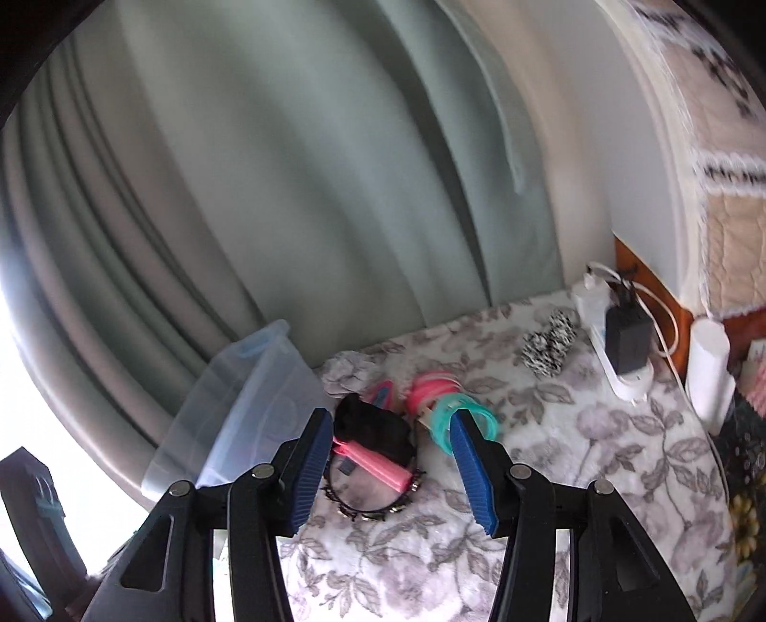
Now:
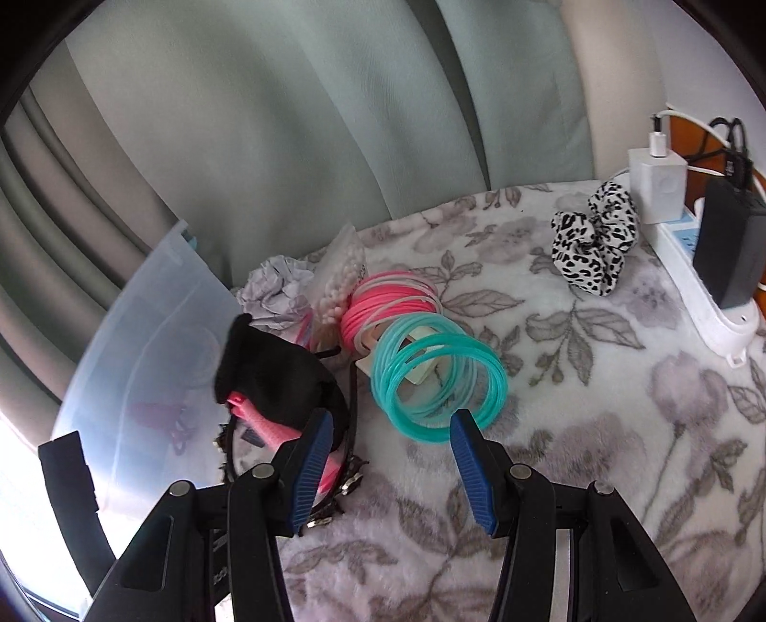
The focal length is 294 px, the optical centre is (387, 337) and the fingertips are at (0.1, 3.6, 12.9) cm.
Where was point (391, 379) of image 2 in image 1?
[442, 428]
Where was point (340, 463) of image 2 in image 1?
[410, 474]
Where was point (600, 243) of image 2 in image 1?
[551, 348]
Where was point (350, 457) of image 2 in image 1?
[416, 470]
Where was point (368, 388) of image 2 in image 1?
[426, 433]
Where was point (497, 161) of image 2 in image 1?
[495, 286]
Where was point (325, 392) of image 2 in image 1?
[407, 433]
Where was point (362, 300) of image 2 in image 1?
[421, 387]
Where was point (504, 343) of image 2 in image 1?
[497, 407]
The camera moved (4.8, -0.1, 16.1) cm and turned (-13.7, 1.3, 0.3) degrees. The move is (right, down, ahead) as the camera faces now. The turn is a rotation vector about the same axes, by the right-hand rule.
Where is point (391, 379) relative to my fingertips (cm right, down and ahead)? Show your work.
Same point in image 1: (442, 428)
Lens distortion: too large to triangulate
Depth ≈ 13.7 cm
Right of the camera = (x − centre x) × depth ÷ focal length = (391 − 387) × 13.7 ÷ 294 = 0.2 cm
Down from the camera = (y − centre y) × depth ÷ focal length = (379 − 337) × 13.7 ÷ 294 = 2.0 cm
Offset = (right, down, depth) − fingertips = (0.2, 2.0, 13.7) − (0.1, 3.6, 12.9) = (0.1, -1.6, 0.8) cm
If I closed now, would that point be between the fingertips? maybe
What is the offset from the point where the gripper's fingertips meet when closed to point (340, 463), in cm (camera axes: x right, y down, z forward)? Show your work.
Same point in image 1: (410, 474)
Lens distortion: too large to triangulate
Depth ≈ 16.3 cm
Right of the camera ≈ -2.8 cm
Down from the camera ≈ 7.6 cm
Offset = (right, down, depth) − fingertips = (-2.8, 7.6, 16.3) − (0.1, 3.6, 12.9) = (-2.9, 4.0, 3.4) cm
If I closed now, would that point be between the fingertips? no
